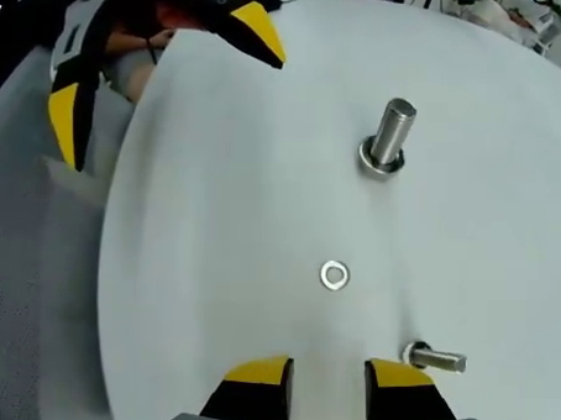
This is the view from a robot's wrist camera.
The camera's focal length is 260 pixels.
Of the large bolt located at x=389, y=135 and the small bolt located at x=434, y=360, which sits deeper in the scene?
the large bolt
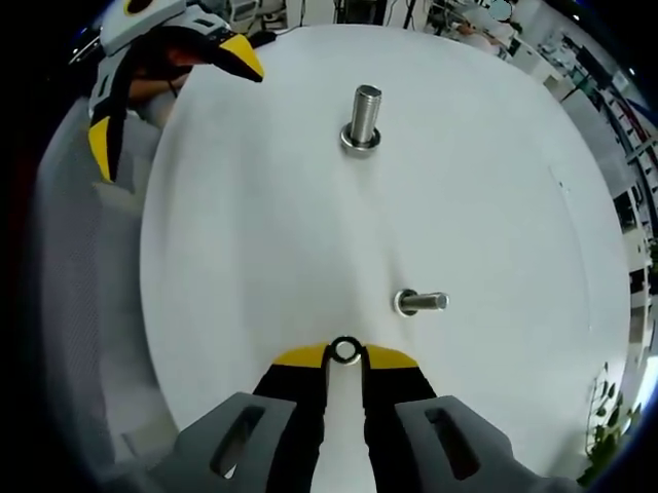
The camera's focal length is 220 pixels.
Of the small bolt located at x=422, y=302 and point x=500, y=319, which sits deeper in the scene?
point x=500, y=319
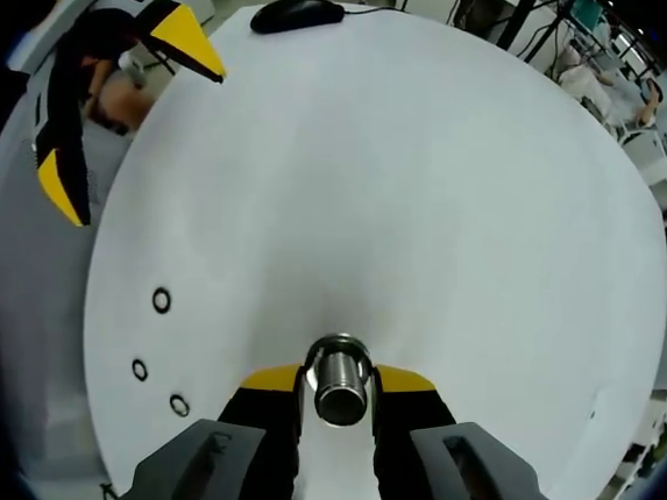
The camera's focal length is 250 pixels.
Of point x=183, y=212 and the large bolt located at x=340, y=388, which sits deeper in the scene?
point x=183, y=212
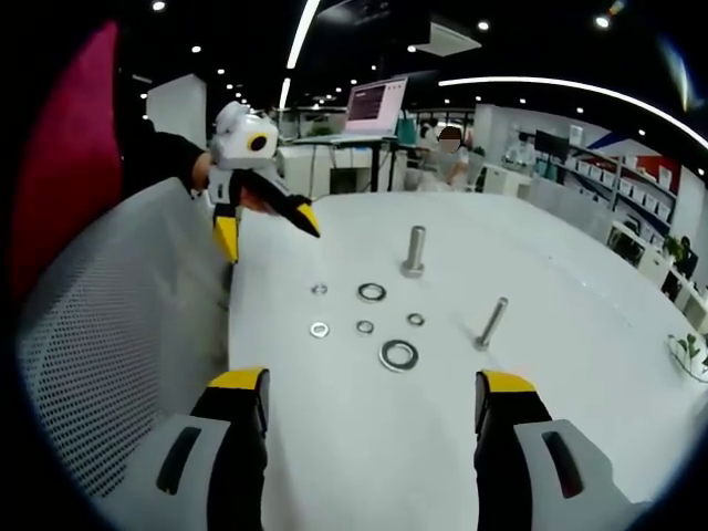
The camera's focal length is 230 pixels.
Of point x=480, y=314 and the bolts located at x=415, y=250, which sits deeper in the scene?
the bolts located at x=415, y=250
